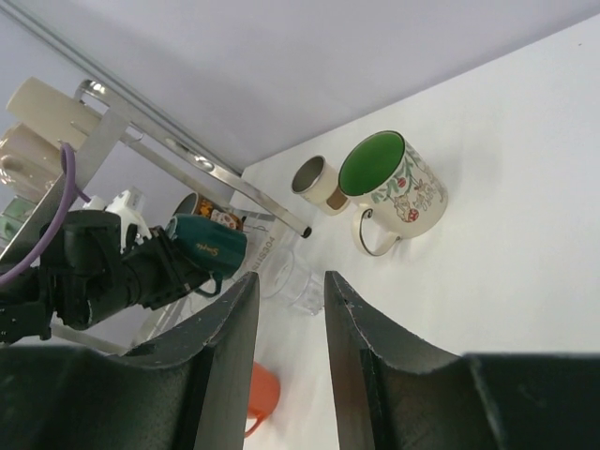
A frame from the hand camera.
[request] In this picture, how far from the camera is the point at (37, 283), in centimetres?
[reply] 35.7 cm
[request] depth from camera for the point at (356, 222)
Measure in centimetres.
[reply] 44.8 cm
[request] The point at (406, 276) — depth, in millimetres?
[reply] 467 mm
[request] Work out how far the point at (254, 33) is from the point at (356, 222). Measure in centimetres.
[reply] 43.7 cm
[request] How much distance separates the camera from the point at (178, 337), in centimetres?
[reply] 8.2 cm
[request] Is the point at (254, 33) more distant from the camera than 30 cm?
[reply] yes
